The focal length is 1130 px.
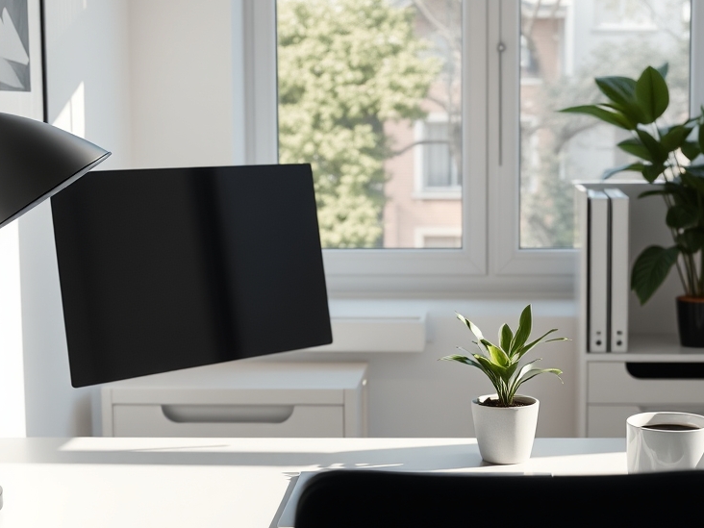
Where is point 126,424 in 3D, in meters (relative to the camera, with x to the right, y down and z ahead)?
(-0.53, 0.38, 2.74)

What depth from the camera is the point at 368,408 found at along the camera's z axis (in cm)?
315

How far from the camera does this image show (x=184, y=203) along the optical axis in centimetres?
176

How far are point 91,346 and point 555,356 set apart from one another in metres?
1.67

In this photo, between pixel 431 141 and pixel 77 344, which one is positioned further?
pixel 431 141

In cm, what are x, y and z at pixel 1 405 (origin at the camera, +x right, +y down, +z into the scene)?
(-70, 28, 233)

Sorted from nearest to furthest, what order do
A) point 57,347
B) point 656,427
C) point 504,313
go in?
point 656,427 → point 57,347 → point 504,313

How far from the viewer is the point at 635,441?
1532mm

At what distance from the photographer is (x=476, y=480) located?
895 millimetres

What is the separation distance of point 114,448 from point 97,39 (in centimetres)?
138

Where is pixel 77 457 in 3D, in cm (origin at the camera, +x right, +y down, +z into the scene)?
(-43, 30, 181)

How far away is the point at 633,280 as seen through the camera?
110 inches

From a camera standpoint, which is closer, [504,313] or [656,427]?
[656,427]

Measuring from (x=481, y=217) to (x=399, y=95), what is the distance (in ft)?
1.43

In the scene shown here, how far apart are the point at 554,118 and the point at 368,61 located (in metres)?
0.58

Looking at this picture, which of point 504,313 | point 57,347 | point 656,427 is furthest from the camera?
point 504,313

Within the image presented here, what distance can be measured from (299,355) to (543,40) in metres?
1.18

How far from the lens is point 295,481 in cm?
163

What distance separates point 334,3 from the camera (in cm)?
337

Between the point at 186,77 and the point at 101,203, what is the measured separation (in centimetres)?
156

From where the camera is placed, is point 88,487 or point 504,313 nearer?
point 88,487

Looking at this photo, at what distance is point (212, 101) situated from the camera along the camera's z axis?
3.20m

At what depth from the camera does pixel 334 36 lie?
3374 millimetres
